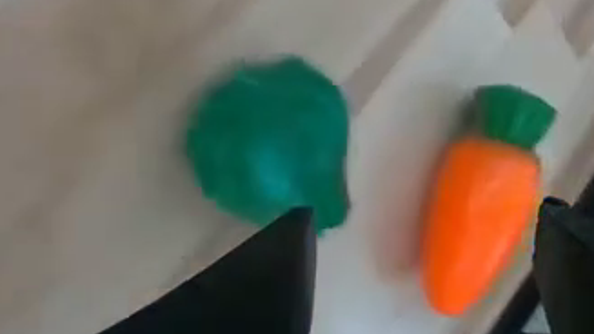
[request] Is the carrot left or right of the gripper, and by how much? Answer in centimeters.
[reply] right 3.5 centimeters
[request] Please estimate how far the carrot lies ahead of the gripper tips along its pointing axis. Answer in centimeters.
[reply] 10.2 centimeters
